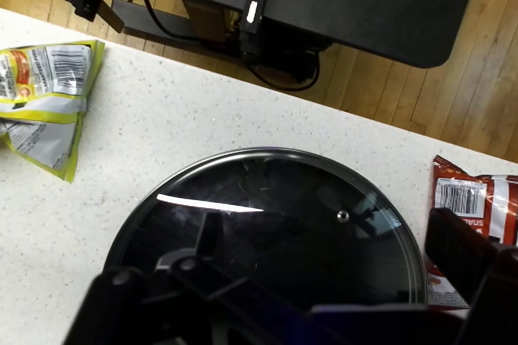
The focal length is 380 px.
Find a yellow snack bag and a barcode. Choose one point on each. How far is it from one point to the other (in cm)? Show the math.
Yellow snack bag: at (28, 83), depth ≈ 30.5 cm
Barcode: at (69, 60), depth ≈ 31.5 cm
Offset across the image ≈ 3.6 cm
Depth offset = 31.5 − 30.5 = 1.0 cm
Total distance = √(offset across the image² + depth offset²) = √(3.6² + 1.0²) = 3.7 cm
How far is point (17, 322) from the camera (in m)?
0.379
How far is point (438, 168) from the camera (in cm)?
36.5
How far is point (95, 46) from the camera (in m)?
0.330
